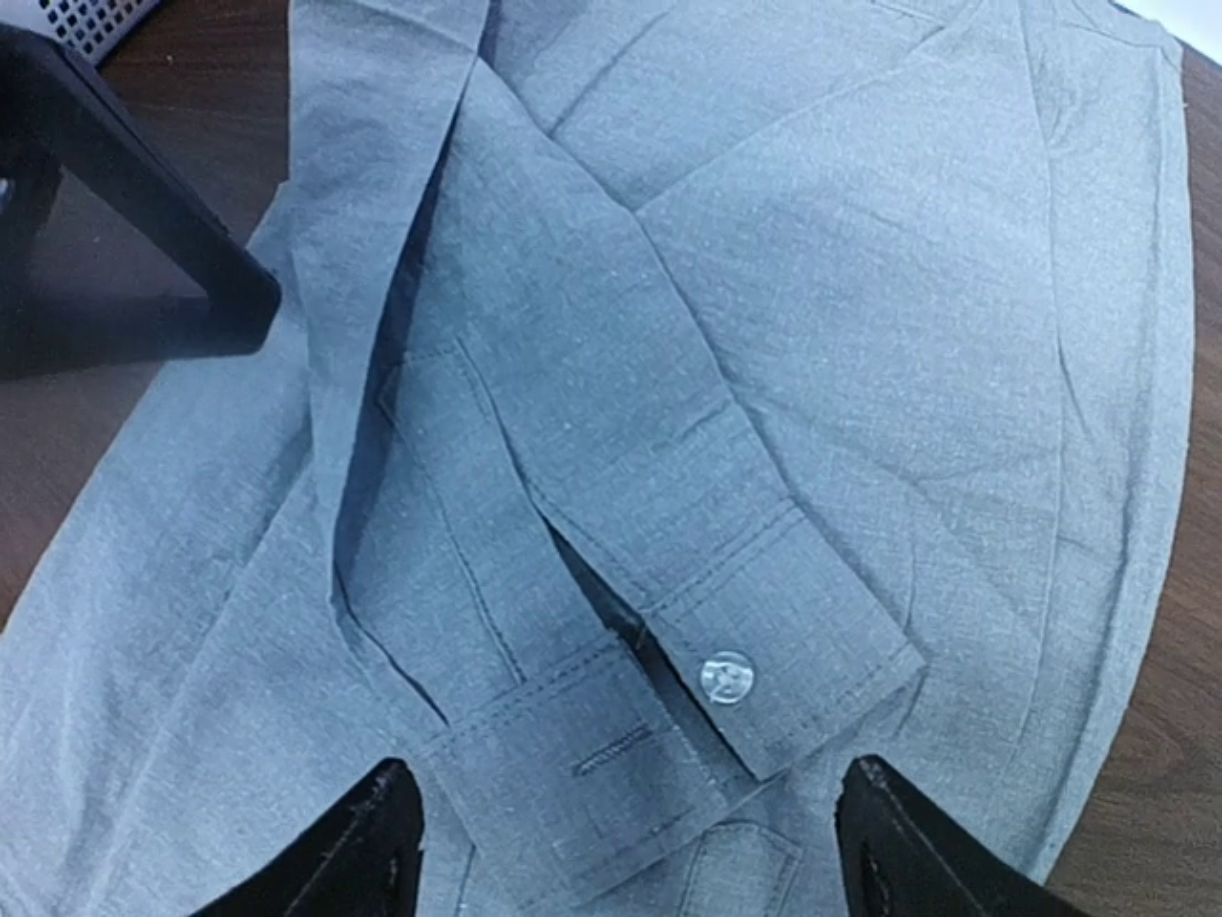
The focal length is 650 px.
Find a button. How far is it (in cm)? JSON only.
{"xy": [728, 677], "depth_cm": 13.8}
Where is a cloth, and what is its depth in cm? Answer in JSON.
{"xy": [711, 329], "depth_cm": 17.2}
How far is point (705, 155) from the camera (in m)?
0.205
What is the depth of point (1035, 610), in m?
0.141
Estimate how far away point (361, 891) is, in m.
0.072
